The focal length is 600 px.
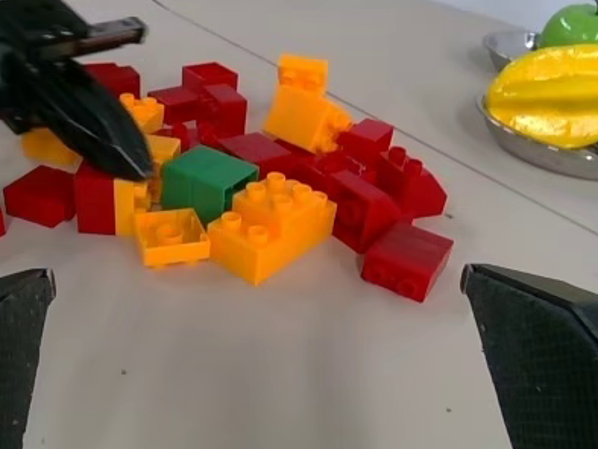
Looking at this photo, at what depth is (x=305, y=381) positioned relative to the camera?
22.6 centimetres

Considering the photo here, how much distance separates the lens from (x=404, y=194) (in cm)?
32.5

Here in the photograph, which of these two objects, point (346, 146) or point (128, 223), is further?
point (346, 146)

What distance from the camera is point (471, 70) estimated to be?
0.589 meters

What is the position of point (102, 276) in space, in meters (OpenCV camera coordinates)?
(-0.088, 0.023, 0.260)

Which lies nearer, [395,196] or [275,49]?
[395,196]

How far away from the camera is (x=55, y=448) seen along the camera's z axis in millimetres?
183

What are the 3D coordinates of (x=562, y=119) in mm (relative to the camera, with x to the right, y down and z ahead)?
(178, -72, 432)

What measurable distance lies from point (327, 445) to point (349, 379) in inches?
1.32

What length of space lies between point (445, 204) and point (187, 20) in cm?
39.7

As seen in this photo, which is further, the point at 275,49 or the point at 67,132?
the point at 275,49

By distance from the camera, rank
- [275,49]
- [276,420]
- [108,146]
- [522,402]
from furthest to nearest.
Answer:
[275,49]
[108,146]
[276,420]
[522,402]

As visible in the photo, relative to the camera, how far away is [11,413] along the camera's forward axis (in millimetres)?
78

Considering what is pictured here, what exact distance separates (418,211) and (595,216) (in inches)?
4.51

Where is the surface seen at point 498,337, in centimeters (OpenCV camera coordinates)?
(3.1, 1.7, 9.6)

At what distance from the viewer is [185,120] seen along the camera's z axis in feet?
1.341

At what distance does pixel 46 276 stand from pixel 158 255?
17.7 centimetres

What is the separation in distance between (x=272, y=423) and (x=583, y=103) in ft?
1.094

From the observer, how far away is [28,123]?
305mm

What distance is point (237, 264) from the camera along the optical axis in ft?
0.889

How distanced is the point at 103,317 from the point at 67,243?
57 mm

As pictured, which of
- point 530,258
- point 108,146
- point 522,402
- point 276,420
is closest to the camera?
point 522,402

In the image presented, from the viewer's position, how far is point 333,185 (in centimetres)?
30.3
